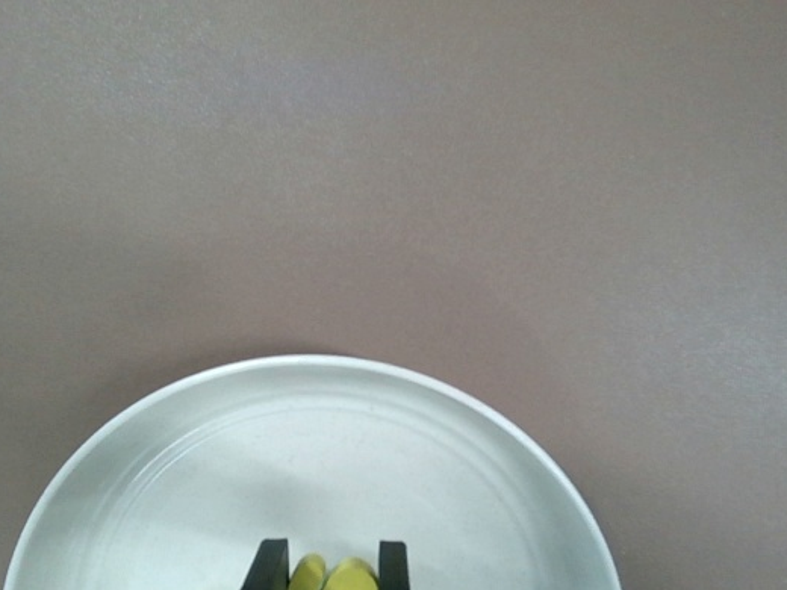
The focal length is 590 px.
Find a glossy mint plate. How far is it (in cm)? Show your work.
Pixel: (335, 454)
Endpoints: (36, 509), (594, 520)
Size in pixels = √((594 - 36)² + (520 - 509)²) = 558 px
True size ≈ 17.1 cm
Depth = focal length · true size / size in pixels = 590 · 17.1 / 558 = 18.1 cm
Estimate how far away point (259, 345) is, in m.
0.197
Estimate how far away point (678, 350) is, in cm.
19.6
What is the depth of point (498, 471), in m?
0.188
